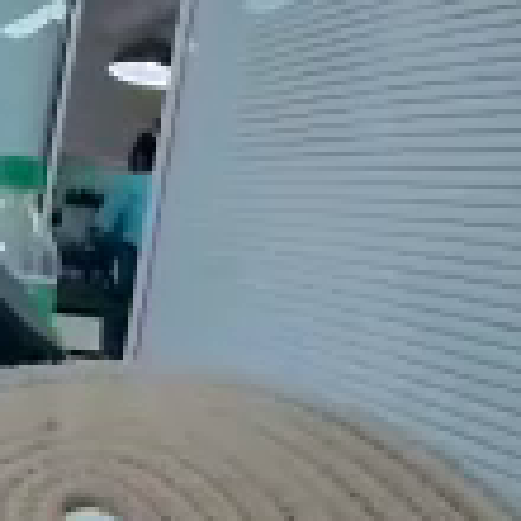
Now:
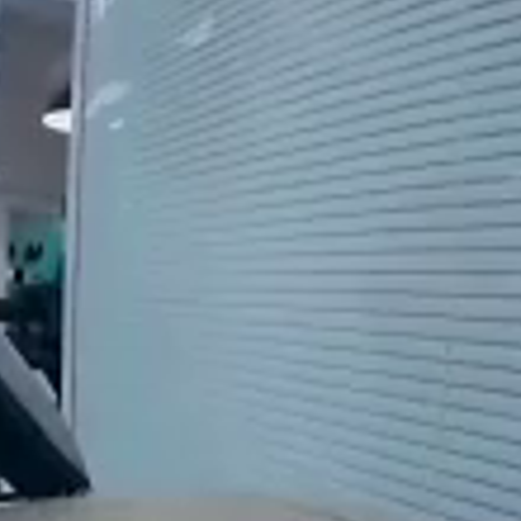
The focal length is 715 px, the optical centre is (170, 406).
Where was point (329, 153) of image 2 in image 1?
[436, 159]
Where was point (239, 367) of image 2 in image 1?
[314, 347]
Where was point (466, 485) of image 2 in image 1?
out of view
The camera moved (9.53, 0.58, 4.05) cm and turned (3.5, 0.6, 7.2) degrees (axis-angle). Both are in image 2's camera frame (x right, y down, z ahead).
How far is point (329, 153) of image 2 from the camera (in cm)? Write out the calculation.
Same point in image 1: (436, 159)
Lens distortion: too large to triangulate
Depth ≈ 82.9 cm
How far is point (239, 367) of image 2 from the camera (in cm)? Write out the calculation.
Same point in image 1: (314, 347)
Lens distortion: small
Without the rotation = (314, 347) rotated by (-3.5, -0.6, -7.2) degrees = (300, 374)
Shift in x = 300 - 239 = 61 px
Pixels from centre = 300 - 170 = 130 px
Depth = (focal length · move right - pixels from centre · move ahead) / shift = (715 · 9.53 - 130 · 4.05) / 61 = (6813.95 - 526.5) / 61 = 6287.45 / 61 = 103.1 cm
